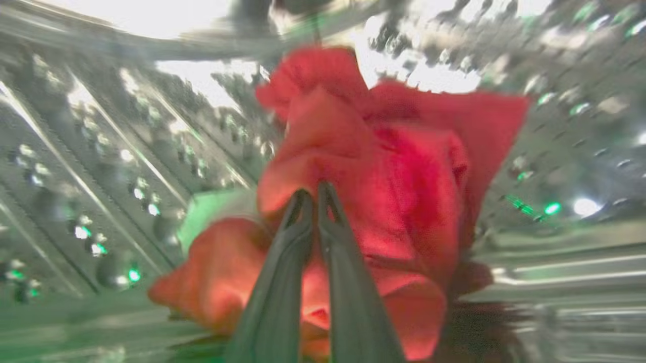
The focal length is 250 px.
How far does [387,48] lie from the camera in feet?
0.734

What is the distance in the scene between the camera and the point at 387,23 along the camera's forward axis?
0.720ft

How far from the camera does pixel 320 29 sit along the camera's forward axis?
24.1 centimetres

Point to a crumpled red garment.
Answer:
[398,181]
